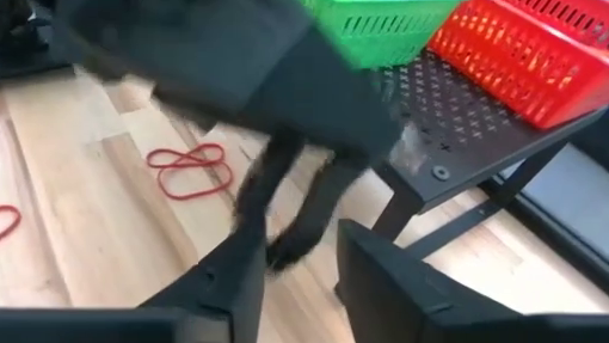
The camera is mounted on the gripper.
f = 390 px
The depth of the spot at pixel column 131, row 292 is 26.5 cm.
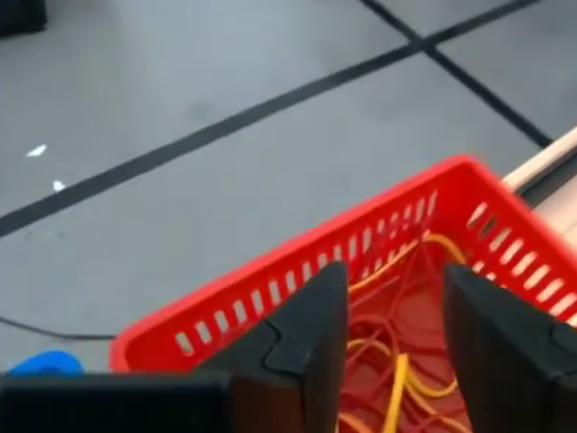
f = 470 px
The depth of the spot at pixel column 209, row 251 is 137.8 cm.
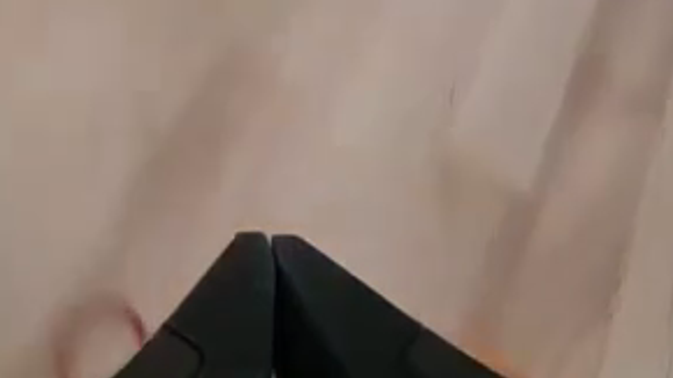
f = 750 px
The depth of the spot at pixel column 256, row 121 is 26.6 cm.
